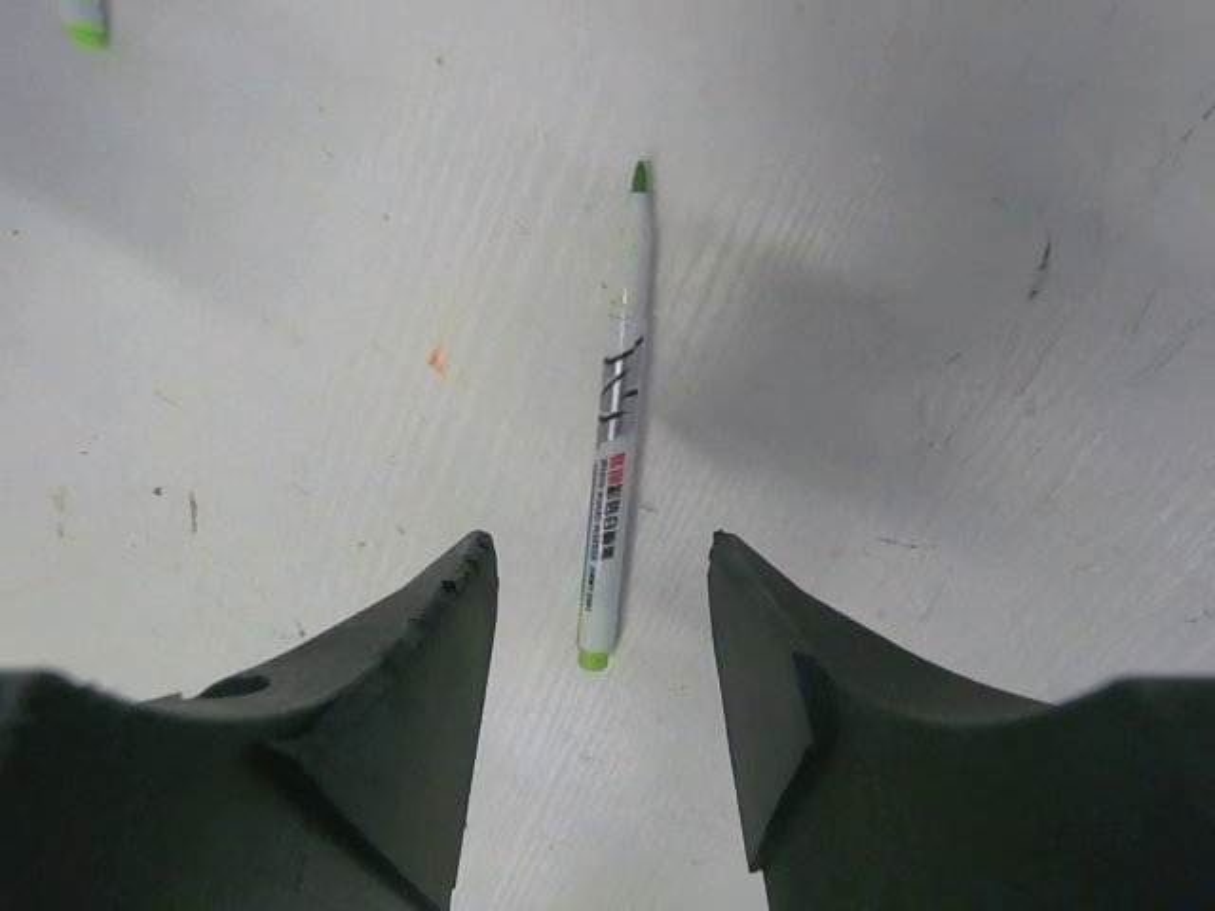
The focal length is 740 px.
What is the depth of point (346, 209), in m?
0.204
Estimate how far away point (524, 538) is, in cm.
21.4
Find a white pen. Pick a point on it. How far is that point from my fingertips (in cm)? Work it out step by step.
Where the fingertips would meet: pixel (603, 548), depth ≈ 14.9 cm
White pen: pixel (614, 475), depth ≈ 19.9 cm
Forward = object depth − fingertip depth = 19.9 − 14.9 = 5.0 cm
Right of the fingertips ≈ 0.2 cm
Down from the fingertips ≈ -1.4 cm
Distance = √(forward² + right² + down²) = √(5.0² + 0.2² + (-1.4)²) = 5.2 cm
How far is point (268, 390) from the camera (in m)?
0.231
